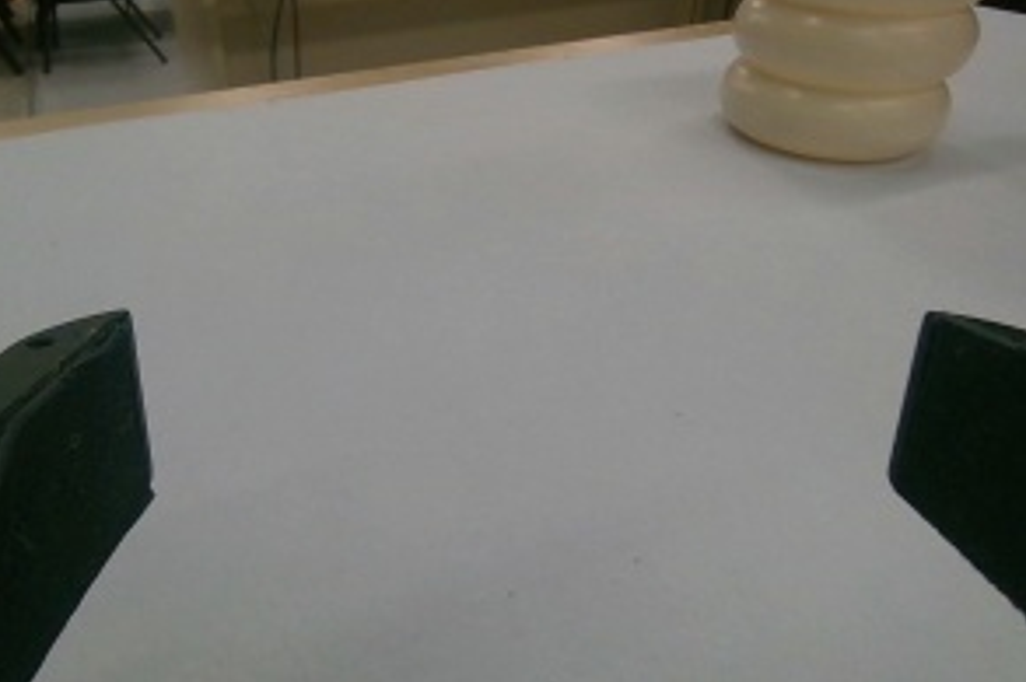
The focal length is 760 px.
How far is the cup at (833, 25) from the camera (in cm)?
31.9
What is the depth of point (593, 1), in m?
1.769
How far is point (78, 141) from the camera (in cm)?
38.4
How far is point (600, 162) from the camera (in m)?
0.359
